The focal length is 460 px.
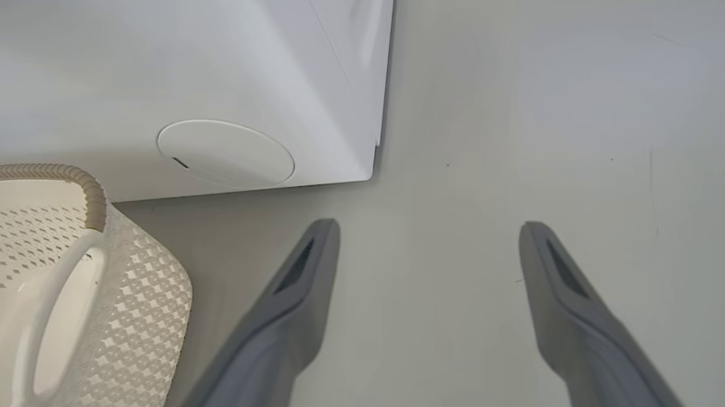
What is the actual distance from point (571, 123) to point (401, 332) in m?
0.231

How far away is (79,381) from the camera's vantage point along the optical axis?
1.019ft

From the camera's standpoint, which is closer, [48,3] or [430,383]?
[48,3]

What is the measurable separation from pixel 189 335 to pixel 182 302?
28 millimetres

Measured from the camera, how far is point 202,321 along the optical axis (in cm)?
41.8

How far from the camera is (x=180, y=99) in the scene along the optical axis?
1.050 feet

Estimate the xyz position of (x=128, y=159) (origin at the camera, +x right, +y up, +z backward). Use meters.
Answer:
(-0.195, 0.037, -0.404)

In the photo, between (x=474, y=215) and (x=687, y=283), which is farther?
(x=474, y=215)

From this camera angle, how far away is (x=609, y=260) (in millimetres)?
323

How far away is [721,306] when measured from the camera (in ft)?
0.931

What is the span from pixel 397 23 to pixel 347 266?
0.297 m

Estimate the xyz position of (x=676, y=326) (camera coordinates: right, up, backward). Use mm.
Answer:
(209, -83, -289)

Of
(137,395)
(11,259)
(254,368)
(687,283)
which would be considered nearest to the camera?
(254,368)

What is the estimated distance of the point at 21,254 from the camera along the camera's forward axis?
492 mm

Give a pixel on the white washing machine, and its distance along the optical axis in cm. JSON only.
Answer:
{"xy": [147, 11], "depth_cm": 24.8}

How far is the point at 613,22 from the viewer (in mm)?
423

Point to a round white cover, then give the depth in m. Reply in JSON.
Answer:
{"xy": [224, 151], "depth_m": 0.380}

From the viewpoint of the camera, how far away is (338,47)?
350 mm

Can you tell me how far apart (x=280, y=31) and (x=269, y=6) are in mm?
16

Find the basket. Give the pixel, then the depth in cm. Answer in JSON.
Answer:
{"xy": [135, 288], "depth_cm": 36.0}
